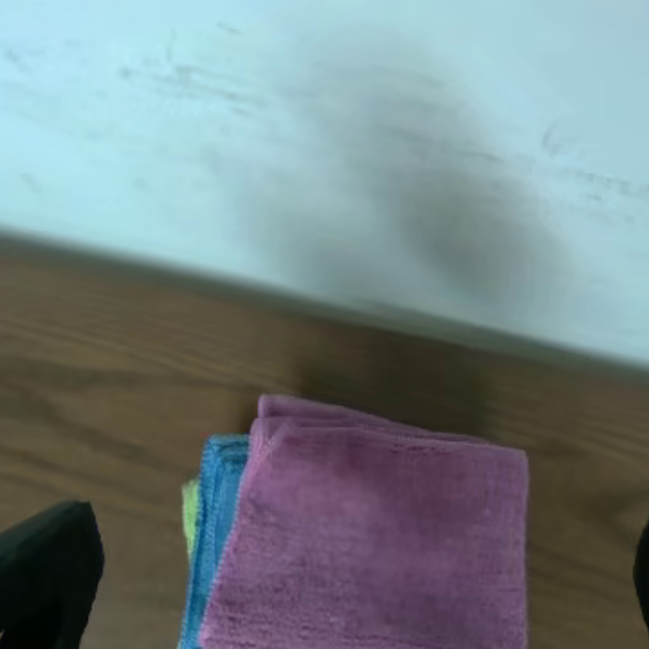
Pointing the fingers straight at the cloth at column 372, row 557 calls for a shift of 0.5 cm right and 15.0 cm down.
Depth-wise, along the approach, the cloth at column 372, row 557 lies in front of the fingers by 13.1 cm.
